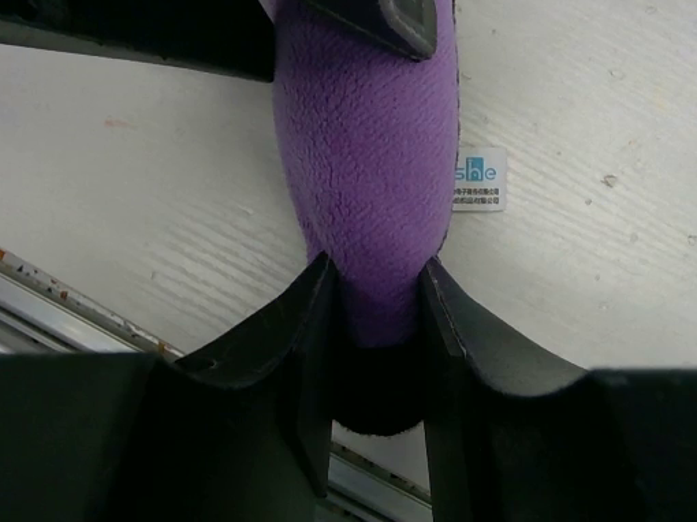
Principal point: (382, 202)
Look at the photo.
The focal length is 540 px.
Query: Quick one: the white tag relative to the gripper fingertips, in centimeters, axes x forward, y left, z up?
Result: 2.6, -3.4, 2.9
